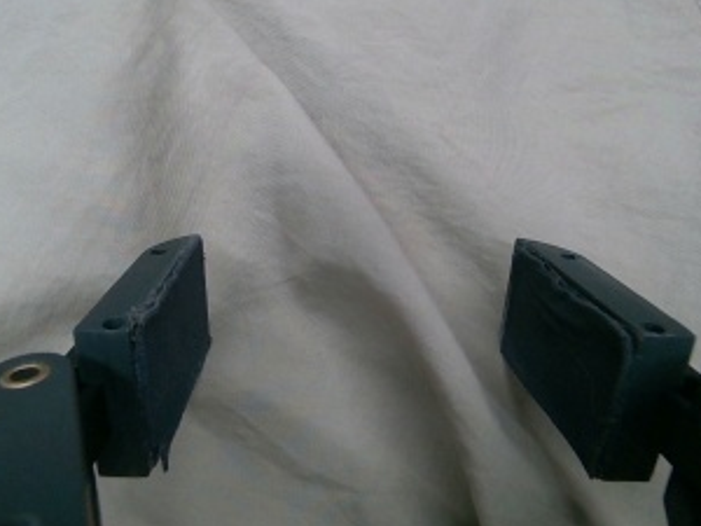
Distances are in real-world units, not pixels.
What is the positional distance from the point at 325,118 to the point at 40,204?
9.1 centimetres

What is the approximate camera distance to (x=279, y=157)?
0.493 ft

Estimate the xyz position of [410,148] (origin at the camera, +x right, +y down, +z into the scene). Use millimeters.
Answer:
(17, -34, 152)

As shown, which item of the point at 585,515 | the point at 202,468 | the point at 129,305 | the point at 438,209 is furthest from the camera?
the point at 438,209

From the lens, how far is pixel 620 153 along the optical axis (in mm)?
155

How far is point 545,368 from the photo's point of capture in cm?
9.2

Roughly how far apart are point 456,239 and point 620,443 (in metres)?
0.075

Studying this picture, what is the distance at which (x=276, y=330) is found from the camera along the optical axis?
0.129 meters

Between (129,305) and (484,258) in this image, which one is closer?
(129,305)

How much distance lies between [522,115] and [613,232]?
44 mm

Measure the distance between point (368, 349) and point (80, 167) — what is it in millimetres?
106

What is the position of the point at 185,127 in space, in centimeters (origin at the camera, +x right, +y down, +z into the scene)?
(-5.2, -4.3, 15.6)

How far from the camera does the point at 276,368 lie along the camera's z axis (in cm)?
12.5

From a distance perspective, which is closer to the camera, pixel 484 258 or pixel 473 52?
pixel 484 258

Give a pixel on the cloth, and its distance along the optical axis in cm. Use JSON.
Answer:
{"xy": [346, 132], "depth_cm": 15.5}

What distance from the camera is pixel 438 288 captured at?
0.132 metres

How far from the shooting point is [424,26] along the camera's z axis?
0.552 feet

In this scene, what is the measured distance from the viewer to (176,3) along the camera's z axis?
17.0 cm
